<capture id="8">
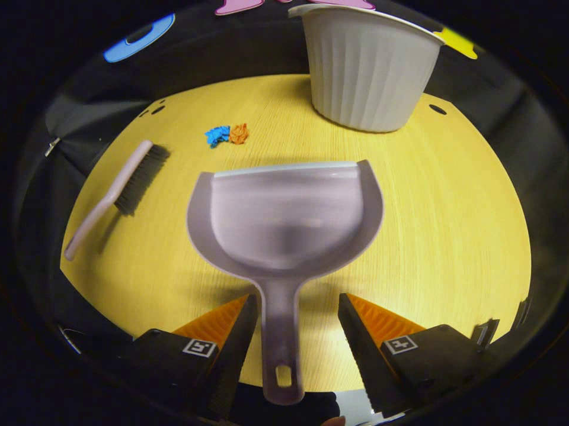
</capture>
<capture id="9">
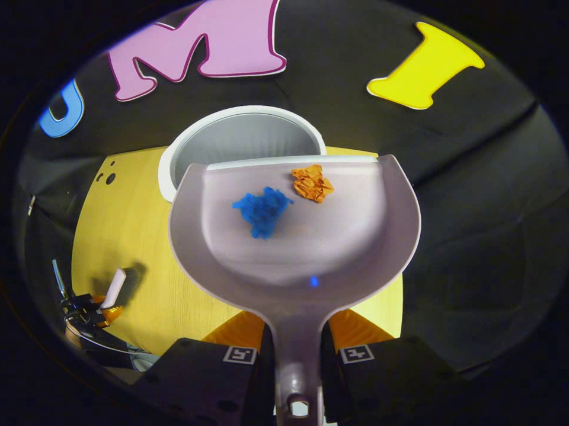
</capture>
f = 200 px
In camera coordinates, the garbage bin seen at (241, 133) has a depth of 326 millimeters.
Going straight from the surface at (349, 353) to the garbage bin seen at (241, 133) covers 379 millimeters.
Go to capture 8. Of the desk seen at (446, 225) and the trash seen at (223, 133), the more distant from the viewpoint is the trash.
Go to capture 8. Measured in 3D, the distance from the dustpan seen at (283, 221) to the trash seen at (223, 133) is 209 millimeters.
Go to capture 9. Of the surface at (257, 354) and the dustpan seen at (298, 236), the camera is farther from the dustpan seen at (298, 236).
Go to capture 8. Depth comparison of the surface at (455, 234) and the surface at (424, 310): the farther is the surface at (455, 234).
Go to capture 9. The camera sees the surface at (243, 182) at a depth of 189 millimeters.
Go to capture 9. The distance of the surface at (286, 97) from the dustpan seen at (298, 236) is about 327 millimeters.
